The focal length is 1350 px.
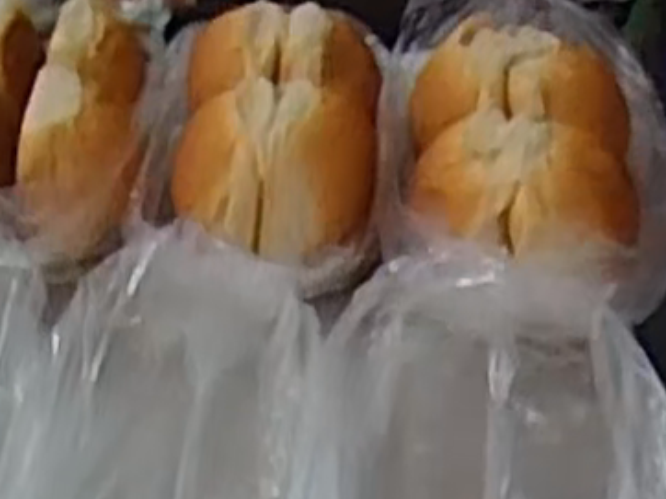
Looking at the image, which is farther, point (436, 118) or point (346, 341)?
point (436, 118)

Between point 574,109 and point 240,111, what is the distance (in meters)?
0.234

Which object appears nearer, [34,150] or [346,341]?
[346,341]

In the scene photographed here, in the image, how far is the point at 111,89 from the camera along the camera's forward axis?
1.043m

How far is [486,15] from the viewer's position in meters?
1.035

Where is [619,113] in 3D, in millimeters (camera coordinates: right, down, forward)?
(205, -97, 970)

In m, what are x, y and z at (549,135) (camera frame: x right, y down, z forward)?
(0.145, -0.076, 0.906)

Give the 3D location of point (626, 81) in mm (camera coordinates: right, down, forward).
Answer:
(219, -125, 1010)

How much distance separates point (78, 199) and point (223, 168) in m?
0.114

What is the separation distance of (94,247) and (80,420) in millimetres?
179

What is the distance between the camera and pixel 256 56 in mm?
1037

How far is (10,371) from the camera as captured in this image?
91.8 centimetres

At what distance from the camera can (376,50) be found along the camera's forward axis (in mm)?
1117

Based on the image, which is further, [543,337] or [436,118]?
[436,118]

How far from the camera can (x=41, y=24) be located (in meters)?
1.220

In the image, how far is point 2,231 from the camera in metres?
0.932

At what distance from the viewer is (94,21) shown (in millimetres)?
1107

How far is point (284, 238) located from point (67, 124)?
193mm

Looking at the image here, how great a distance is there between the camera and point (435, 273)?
0.861 meters

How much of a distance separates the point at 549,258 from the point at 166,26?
18.72 inches

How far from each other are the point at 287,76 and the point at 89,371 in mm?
278
